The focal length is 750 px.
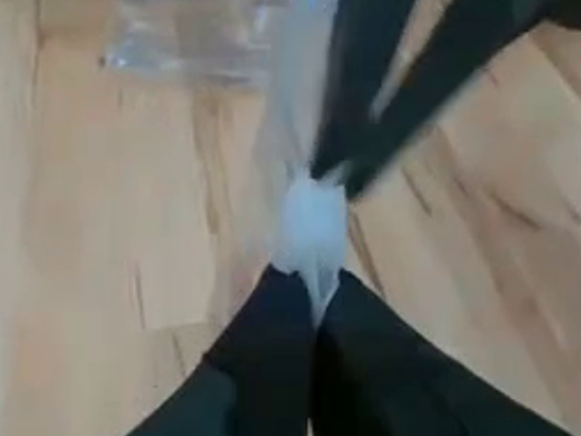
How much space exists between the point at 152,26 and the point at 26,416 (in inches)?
11.20

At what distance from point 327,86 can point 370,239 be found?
23.5cm

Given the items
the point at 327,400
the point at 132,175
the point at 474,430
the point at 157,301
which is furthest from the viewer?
the point at 132,175

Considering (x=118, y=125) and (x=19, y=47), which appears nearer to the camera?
(x=118, y=125)

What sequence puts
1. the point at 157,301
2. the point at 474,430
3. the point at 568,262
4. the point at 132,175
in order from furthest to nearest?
the point at 132,175
the point at 568,262
the point at 157,301
the point at 474,430

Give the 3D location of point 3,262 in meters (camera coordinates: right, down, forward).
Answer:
(-0.131, 0.020, 0.331)

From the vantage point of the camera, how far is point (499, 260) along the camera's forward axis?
346mm

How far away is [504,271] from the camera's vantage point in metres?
0.342

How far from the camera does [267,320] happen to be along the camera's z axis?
0.086 metres

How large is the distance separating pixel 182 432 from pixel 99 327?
26.1 cm

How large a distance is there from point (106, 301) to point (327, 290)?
0.785 feet

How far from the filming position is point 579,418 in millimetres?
291

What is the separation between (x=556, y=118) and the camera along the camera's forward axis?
0.424m

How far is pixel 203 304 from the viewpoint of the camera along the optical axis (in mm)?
321

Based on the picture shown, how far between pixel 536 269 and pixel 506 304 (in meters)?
0.026

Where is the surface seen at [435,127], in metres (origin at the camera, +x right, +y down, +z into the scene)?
(0.079, -0.050, 0.414)

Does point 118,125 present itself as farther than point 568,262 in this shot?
Yes

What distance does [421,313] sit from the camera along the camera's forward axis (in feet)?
1.059

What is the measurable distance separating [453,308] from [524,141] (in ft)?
0.423

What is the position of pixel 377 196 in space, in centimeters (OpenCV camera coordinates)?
(4.2, -1.1, 37.3)

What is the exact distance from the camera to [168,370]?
0.297 metres

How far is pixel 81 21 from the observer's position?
47.9 cm

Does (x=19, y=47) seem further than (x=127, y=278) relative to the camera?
Yes
